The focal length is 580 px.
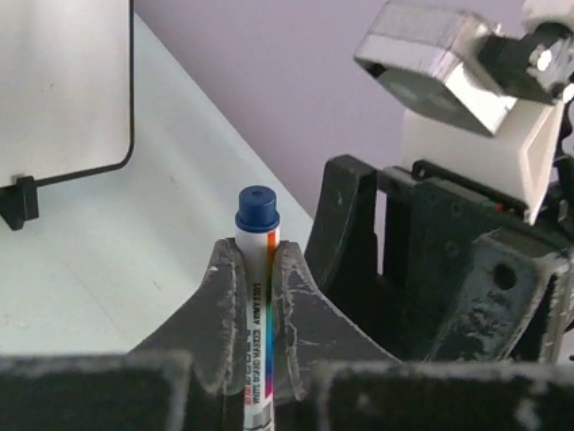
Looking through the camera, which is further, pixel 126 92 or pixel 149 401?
pixel 126 92

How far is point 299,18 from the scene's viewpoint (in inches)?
32.40

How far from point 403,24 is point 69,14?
33.6 cm

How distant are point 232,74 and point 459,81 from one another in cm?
73.8

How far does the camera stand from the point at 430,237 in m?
0.207

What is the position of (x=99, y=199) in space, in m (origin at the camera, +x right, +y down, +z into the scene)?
(-0.166, -0.015, 0.507)

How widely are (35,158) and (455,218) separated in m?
0.330

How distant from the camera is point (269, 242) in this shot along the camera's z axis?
12.9cm

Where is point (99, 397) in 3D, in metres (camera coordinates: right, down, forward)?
(-0.011, 0.011, 0.034)

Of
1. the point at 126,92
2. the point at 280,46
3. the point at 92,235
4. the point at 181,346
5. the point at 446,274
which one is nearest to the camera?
the point at 181,346

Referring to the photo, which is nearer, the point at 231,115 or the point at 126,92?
the point at 126,92

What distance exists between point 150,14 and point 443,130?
81.7 centimetres

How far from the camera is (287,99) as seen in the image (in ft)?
2.781

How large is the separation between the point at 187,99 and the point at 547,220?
63.1 centimetres

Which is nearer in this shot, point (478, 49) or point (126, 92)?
point (478, 49)

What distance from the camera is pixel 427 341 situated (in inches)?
8.45

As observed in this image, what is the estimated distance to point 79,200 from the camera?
1.591 feet

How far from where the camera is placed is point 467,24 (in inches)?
6.58

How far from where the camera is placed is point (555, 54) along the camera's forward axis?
0.555 ft

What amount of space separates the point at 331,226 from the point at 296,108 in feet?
2.101

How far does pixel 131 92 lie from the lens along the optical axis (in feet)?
1.709

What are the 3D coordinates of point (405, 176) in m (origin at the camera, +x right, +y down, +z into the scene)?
(0.045, -0.015, 0.223)

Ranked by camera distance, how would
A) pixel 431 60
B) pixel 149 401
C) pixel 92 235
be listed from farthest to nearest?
pixel 92 235, pixel 431 60, pixel 149 401
